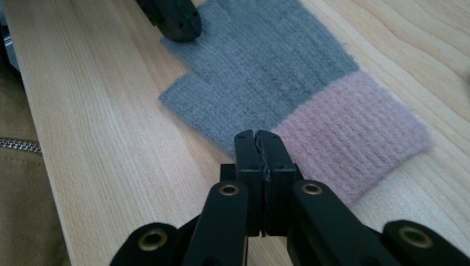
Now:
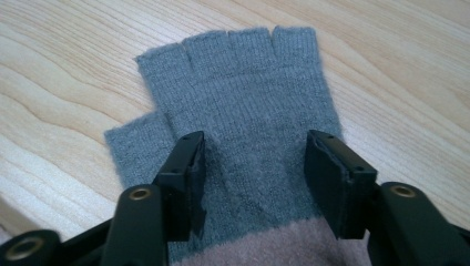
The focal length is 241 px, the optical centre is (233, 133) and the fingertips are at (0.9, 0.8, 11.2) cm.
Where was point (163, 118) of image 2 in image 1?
out of view
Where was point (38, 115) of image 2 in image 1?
[394, 32]
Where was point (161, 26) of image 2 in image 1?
out of view
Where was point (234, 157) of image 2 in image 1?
out of view
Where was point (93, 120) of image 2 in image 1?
[445, 50]
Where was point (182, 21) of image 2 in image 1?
out of view
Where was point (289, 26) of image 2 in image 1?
out of view
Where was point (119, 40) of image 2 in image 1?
out of view
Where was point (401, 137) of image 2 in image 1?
out of view
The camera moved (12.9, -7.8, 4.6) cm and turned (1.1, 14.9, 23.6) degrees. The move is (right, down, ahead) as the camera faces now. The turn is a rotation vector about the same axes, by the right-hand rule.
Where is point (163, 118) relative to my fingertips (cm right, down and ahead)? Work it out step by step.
In image 1: out of view, so can't triangulate
Estimated depth ~ 10.5 cm
Right of the camera = (x - centre x) * depth / focal length = (163 - 233) * 10.5 / 241 = -3.0 cm
Down from the camera = (y - centre y) * depth / focal length = (118 - 133) * 10.5 / 241 = -0.7 cm
From the fingertips = (right, down, depth) - fingertips = (-3.0, -0.7, 10.5) - (0.9, 0.8, 11.2) = (-3.9, -1.5, -0.7) cm
Between the fingers? maybe
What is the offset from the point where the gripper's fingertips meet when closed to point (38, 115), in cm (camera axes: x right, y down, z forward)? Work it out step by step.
In image 1: (394, 32)
Lens distortion: small
Without the rotation = (394, 32) rotated by (-1.1, -14.9, -23.6) degrees = (271, 9)
Shift in x = 271 - 38 = 233 px
Pixels from centre = 271 - 233 = 38 px
Depth = (focal length * move right - pixels from centre * move ahead) / shift = (241 * 12.9 - 38 * 4.6) / 233 = (3108.9 - 174.8) / 233 = 2934.1 / 233 = 12.6 cm
Right of the camera = (x - centre x) * depth / focal length = (38 - 233) * 12.6 / 241 = -10.2 cm
Down from the camera = (y - centre y) * depth / focal length = (115 - 133) * 12.6 / 241 = -0.9 cm
From the fingertips = (right, down, depth) - fingertips = (-10.2, -0.9, 12.6) - (0.9, 0.8, 11.2) = (-11.1, -1.7, 1.4) cm
Between the fingers? no
